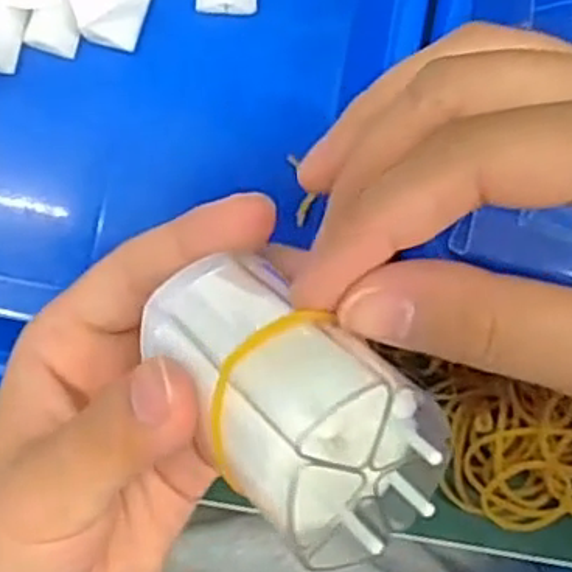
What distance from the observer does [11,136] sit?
0.973 feet

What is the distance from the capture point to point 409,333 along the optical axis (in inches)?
6.96

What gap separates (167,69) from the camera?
0.309m

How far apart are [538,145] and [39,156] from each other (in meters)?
0.193

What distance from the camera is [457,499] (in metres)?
0.330

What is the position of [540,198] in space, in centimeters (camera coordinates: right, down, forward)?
(4.6, -1.6, 16.5)

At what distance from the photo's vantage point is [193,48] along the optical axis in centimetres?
30.9

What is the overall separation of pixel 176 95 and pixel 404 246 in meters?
0.165

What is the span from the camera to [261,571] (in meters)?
0.403

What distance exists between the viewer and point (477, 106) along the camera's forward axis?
7.06 inches

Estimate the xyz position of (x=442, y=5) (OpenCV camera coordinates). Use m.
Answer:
(0.052, -0.095, 0.303)

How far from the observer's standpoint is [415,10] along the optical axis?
304mm

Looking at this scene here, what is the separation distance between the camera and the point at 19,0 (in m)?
0.275

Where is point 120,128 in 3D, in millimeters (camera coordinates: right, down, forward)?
(-59, -56, 310)
